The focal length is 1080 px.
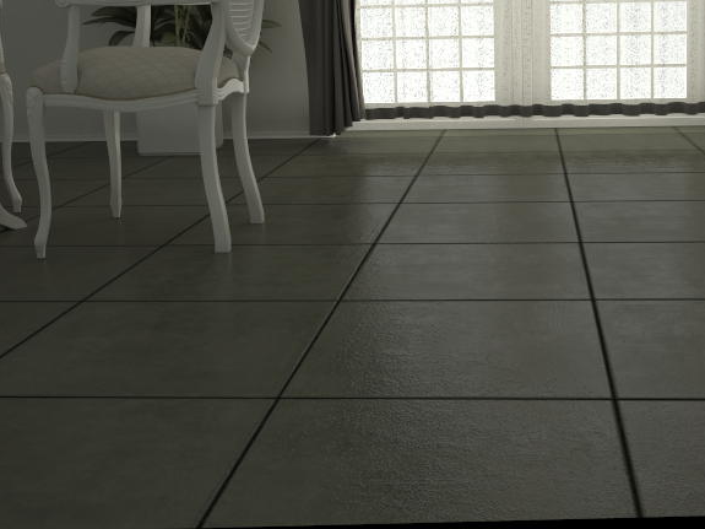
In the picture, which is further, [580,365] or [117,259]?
[117,259]

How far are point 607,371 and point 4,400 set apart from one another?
3.56 feet

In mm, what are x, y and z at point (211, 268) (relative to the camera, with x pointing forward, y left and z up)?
(2920, 369, -7)

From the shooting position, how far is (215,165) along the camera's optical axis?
3.07 metres

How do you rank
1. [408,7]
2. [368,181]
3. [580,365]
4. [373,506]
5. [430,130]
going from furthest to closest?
1. [430,130]
2. [408,7]
3. [368,181]
4. [580,365]
5. [373,506]

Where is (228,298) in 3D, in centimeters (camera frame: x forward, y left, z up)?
(262, 29, -8)

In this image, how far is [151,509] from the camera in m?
1.57

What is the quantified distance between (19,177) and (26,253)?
4.97 ft

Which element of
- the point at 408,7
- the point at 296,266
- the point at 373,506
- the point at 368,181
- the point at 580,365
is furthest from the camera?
the point at 408,7

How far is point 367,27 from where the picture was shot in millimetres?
5290

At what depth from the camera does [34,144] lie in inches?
119

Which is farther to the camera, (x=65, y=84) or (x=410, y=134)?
(x=410, y=134)

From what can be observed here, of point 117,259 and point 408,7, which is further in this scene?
point 408,7

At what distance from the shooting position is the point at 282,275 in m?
2.81

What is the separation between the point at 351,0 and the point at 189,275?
8.92ft

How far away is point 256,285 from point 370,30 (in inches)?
112

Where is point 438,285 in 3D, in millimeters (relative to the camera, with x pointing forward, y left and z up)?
(2645, -208, -51)

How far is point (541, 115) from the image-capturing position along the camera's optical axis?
5.61m

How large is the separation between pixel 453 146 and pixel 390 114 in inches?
19.5

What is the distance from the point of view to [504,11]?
5179 millimetres

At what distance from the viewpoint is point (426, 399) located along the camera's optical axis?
6.29 ft

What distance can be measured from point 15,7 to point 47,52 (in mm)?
278

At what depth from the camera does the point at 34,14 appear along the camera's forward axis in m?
5.64
